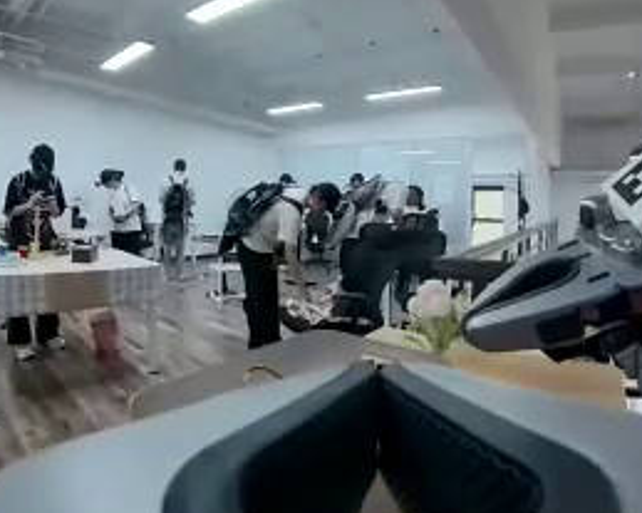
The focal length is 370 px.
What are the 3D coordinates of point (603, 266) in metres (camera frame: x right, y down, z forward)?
(0.175, 0.013, 0.198)

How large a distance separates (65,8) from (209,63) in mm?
2506

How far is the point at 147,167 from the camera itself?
19.008 ft

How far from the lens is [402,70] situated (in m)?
5.435

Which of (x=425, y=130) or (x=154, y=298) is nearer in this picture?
(x=154, y=298)

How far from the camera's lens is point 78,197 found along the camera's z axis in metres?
5.062

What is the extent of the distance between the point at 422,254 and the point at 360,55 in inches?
157.79

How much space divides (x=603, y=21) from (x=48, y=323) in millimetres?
6450

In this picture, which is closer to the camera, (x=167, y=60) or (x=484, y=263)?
(x=484, y=263)

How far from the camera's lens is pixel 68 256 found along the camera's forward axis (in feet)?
7.785

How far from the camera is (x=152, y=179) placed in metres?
5.885

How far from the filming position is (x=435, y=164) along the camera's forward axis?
17.623 feet

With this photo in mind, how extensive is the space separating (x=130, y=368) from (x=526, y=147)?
219.38 inches

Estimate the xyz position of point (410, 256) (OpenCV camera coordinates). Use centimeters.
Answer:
(66.1, 1.0, 275.1)

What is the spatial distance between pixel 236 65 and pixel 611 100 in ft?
20.709

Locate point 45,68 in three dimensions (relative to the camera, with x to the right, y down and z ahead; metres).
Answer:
(-3.890, -2.401, 4.209)

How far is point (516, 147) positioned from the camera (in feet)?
16.348

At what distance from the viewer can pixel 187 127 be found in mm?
6095

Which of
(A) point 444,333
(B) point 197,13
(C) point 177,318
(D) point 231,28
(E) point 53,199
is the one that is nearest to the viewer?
(A) point 444,333

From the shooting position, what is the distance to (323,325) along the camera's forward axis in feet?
7.531

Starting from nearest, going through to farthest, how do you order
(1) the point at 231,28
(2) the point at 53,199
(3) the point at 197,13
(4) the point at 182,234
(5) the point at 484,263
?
1. (5) the point at 484,263
2. (2) the point at 53,199
3. (3) the point at 197,13
4. (1) the point at 231,28
5. (4) the point at 182,234

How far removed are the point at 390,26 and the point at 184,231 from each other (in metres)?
4.087
